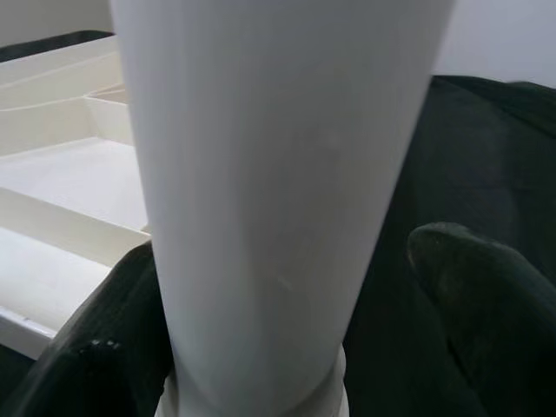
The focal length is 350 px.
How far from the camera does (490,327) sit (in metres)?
0.066

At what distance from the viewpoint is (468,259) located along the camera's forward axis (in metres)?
0.075

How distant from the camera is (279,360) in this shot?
61 millimetres

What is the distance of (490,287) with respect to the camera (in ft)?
0.225

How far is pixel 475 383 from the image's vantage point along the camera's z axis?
2.84 inches

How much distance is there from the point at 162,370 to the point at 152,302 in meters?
0.012

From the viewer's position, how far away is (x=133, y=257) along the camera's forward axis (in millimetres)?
70

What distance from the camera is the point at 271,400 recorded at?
6.5 centimetres

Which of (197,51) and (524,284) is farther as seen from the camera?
(524,284)

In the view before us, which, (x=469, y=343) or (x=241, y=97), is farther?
(x=469, y=343)

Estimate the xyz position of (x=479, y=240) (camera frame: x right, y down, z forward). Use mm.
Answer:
(45, 8, 78)

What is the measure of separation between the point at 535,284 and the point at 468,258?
1.2 centimetres

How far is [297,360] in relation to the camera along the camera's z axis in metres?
0.063

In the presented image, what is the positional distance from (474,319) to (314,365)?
0.110ft

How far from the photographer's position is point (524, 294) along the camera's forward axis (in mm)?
65

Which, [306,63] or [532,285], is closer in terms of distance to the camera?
[306,63]

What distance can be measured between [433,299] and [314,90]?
64 mm

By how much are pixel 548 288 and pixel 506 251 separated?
0.011m

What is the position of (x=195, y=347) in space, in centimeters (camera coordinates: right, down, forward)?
(-1.5, 2.5, 6.2)

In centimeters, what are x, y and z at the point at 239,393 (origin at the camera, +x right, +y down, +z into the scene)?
(-0.7, 3.4, 6.4)
